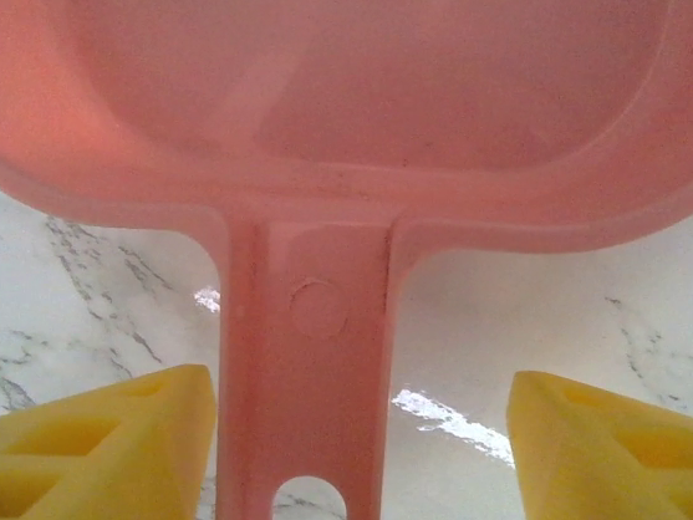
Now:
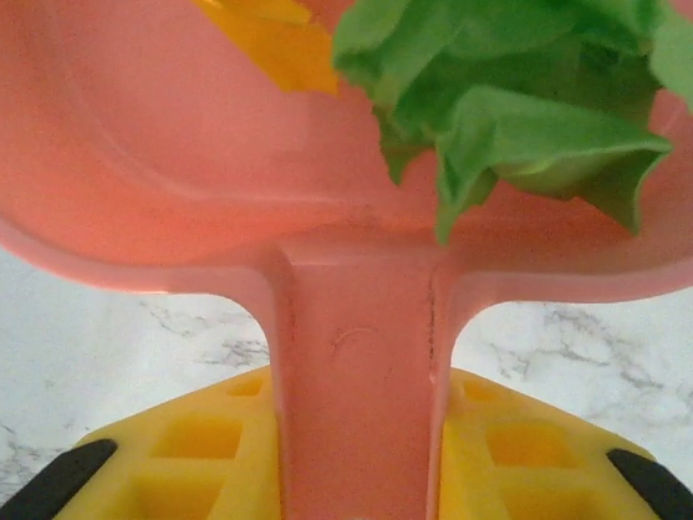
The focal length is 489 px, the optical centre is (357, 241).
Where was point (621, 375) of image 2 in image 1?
out of view
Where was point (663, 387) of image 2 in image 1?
out of view
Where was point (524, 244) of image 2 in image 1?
moved
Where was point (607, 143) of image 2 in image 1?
moved
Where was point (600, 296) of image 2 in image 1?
moved
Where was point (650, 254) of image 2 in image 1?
moved
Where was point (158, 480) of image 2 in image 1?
on the gripper
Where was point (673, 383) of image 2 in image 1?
out of view
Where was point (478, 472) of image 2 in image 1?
on the gripper
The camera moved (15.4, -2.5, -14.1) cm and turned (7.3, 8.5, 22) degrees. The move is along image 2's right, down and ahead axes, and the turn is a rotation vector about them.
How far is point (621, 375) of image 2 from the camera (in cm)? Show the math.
Same point in image 1: out of view, so can't triangulate
Estimated depth ~ 28.8 cm
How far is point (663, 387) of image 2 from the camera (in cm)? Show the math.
Same point in image 1: out of view, so can't triangulate
Estimated depth ~ 29.2 cm
